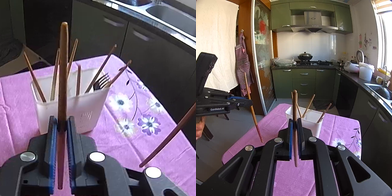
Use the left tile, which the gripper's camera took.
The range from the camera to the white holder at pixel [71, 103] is 31.8 centimetres.
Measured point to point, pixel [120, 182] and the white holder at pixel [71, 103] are 25.6 centimetres apart.
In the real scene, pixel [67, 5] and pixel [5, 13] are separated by 91.6 centimetres, point to point.
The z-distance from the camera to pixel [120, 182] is 7.1 centimetres.
